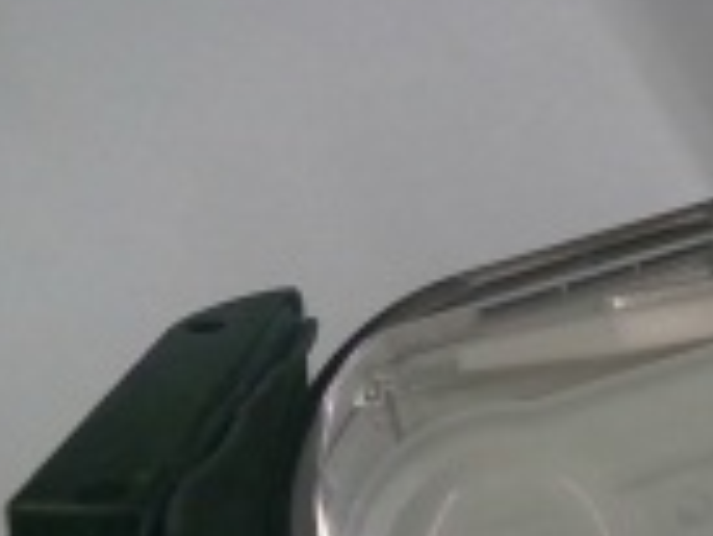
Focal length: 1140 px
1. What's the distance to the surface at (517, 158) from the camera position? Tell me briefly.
That's 0.189 meters.
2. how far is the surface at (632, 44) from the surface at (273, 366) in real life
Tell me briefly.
I'd say 0.146 meters.
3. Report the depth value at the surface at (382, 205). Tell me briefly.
About 0.182 meters from the camera.
